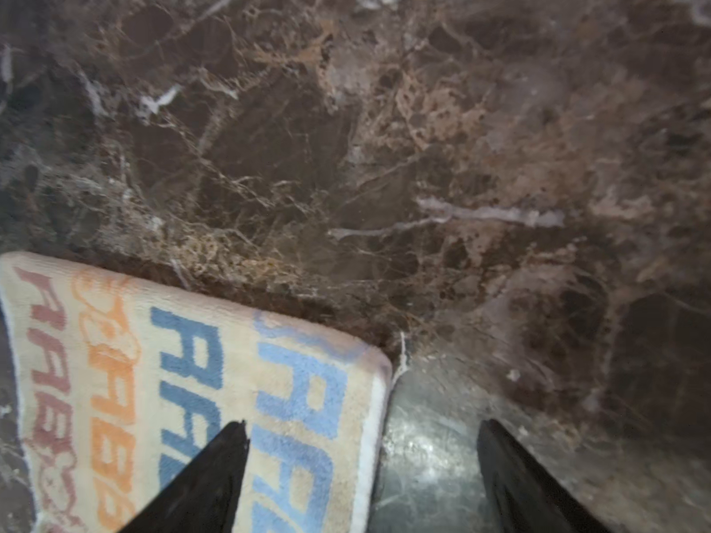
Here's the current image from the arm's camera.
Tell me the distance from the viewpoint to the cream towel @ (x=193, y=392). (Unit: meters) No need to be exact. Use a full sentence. The cream towel @ (x=193, y=392) lies at roughly 0.15 m from the camera.
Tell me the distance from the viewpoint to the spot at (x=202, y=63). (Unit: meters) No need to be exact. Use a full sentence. The spot at (x=202, y=63) lies at roughly 0.14 m from the camera.
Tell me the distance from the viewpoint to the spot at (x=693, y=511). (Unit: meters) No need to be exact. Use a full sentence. The spot at (x=693, y=511) lies at roughly 0.09 m from the camera.
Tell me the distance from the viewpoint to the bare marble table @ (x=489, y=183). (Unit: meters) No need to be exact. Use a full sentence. The bare marble table @ (x=489, y=183) lies at roughly 0.10 m from the camera.
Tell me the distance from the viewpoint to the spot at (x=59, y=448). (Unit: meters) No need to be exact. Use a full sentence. The spot at (x=59, y=448) lies at roughly 0.20 m from the camera.
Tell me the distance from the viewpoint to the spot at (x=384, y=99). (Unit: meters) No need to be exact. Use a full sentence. The spot at (x=384, y=99) lies at roughly 0.11 m from the camera.
